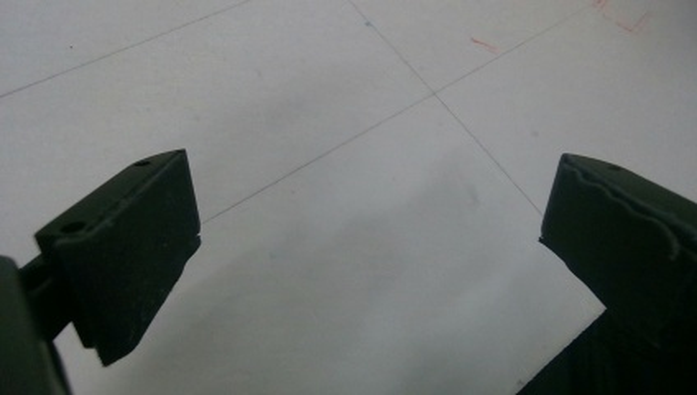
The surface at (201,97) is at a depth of 154 millimeters.
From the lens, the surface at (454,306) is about 127 millimeters away.
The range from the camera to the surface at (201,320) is 119 millimeters.
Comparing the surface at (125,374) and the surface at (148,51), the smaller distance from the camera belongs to the surface at (125,374).
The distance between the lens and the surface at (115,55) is 159 millimeters.
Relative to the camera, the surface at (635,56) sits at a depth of 181 millimeters.
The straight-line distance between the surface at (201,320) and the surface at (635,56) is 234 millimeters.
